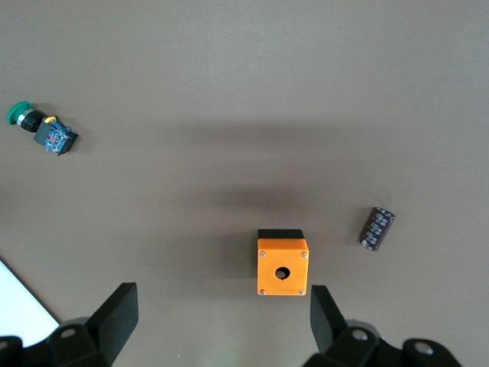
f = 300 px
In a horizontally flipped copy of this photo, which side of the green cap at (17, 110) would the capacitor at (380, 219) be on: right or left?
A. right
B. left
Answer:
B
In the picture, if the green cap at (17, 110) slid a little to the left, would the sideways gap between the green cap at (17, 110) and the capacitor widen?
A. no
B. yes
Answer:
B
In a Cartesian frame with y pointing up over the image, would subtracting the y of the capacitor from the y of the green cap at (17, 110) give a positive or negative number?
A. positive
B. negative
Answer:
A
